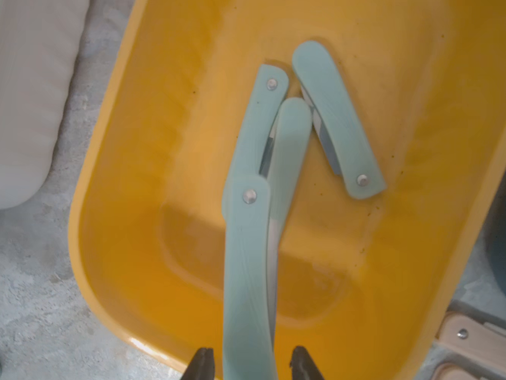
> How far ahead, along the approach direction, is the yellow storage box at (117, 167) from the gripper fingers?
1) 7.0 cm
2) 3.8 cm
1
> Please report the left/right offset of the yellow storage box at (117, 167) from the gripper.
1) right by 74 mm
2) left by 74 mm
2
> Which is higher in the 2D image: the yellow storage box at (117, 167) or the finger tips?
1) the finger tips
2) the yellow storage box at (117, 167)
2
